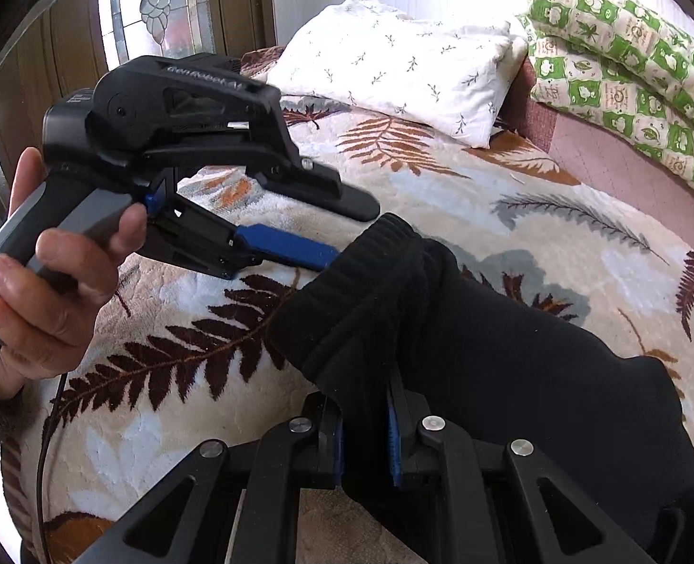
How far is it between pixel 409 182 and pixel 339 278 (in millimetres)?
178

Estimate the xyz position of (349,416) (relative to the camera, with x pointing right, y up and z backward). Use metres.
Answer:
(0.000, -0.046, -0.092)

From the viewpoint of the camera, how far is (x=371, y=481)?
0.304 feet

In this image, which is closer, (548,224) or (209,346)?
(209,346)

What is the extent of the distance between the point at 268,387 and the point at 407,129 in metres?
0.343

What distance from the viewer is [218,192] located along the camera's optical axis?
0.254 meters

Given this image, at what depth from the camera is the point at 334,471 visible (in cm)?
6.6

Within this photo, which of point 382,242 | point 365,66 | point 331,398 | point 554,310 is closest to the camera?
point 331,398

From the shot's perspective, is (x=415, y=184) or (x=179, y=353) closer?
(x=179, y=353)

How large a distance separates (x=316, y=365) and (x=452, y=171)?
0.845 ft

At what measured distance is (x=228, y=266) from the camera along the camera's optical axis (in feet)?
0.560

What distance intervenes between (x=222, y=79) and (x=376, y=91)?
0.314 metres

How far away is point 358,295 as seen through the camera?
4.56 inches

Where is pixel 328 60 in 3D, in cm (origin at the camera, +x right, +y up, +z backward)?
(-3.3, 33.1, -34.3)

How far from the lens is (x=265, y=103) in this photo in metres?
0.084

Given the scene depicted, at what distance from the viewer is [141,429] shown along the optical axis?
0.368 feet

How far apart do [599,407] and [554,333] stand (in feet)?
0.163

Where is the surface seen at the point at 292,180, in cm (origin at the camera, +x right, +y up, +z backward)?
(-2.3, 4.2, -11.6)

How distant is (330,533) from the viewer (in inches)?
3.54

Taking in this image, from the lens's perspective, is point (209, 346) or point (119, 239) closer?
point (119, 239)

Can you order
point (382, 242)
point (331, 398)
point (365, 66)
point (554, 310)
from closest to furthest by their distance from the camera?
point (331, 398) → point (382, 242) → point (554, 310) → point (365, 66)

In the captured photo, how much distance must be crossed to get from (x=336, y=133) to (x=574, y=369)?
352 millimetres

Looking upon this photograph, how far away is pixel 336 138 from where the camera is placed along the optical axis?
0.328m
